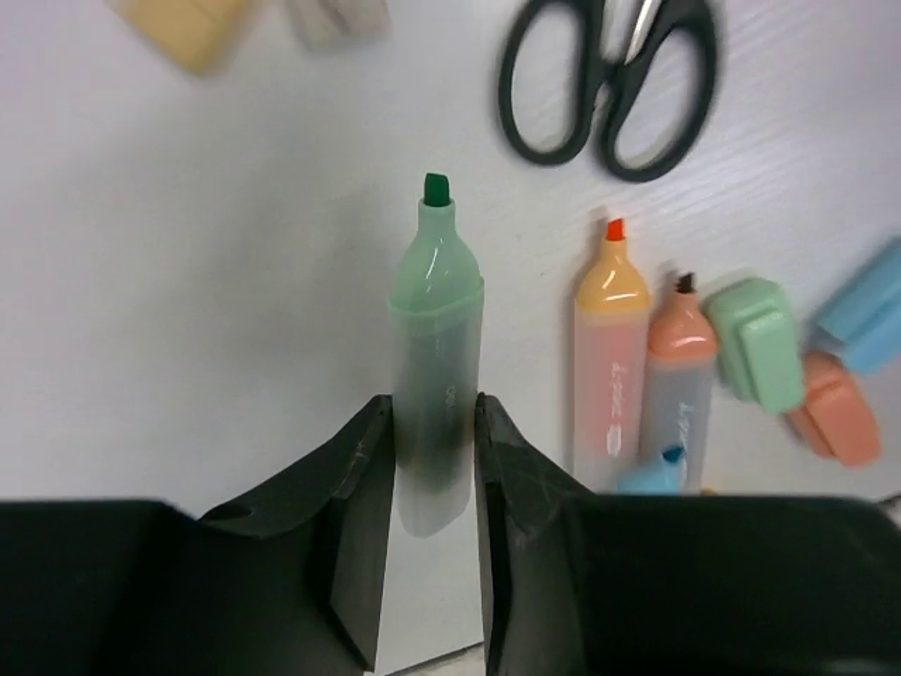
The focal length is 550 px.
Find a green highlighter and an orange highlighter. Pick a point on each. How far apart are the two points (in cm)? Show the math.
Green highlighter: at (752, 317), depth ≈ 17.2 cm
Orange highlighter: at (611, 296), depth ≈ 17.0 cm
Offset in the image plane ≈ 4.6 cm
Depth offset = 17.2 - 17.0 = 0.2 cm
Straight-line distance = √(offset in the image plane² + depth offset²) = √(4.6² + 0.2²) = 4.6 cm
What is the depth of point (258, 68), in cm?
14.5
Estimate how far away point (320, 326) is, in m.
0.18
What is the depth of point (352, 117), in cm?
15.2
